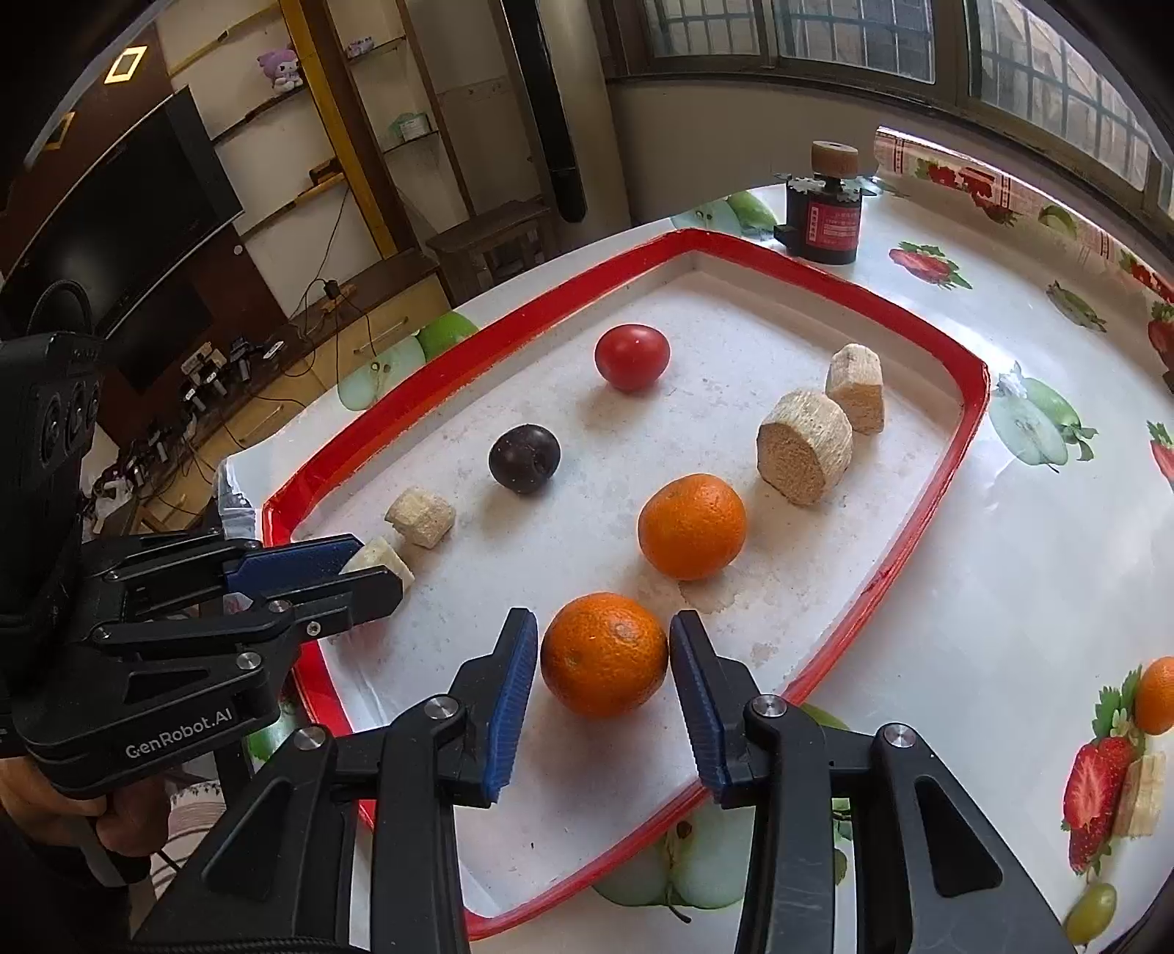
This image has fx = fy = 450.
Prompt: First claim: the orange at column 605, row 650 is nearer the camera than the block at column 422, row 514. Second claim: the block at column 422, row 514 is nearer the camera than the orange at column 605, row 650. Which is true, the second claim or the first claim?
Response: the first claim

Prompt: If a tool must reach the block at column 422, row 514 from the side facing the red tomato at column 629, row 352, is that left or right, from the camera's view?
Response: right

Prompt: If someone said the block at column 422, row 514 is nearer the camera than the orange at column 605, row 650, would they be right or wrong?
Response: wrong

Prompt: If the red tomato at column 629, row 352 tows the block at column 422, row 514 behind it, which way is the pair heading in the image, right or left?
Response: right

